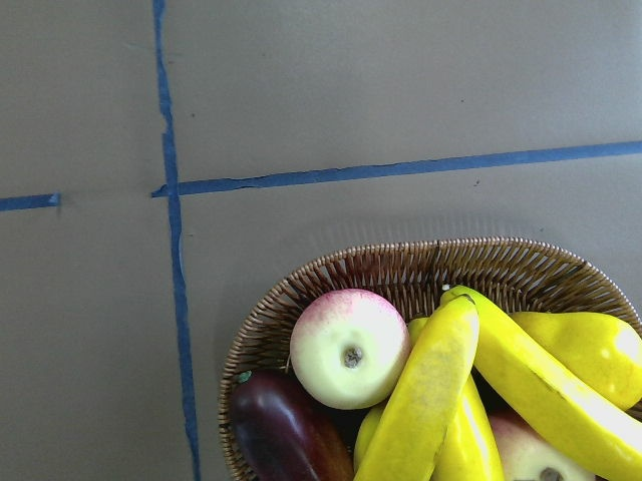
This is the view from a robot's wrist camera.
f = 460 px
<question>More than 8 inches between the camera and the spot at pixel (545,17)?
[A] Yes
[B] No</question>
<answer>[A] Yes</answer>
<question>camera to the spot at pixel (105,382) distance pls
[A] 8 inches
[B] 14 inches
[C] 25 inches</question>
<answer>[B] 14 inches</answer>
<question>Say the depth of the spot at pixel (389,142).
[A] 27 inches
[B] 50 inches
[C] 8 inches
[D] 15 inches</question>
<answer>[D] 15 inches</answer>
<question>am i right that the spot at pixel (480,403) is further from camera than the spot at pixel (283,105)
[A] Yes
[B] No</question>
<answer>[B] No</answer>
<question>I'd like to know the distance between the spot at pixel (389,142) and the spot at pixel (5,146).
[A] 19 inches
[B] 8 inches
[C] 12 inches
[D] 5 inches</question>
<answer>[C] 12 inches</answer>
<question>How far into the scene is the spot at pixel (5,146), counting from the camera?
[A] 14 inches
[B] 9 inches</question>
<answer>[A] 14 inches</answer>
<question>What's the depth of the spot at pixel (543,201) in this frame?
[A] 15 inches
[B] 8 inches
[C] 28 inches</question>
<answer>[A] 15 inches</answer>
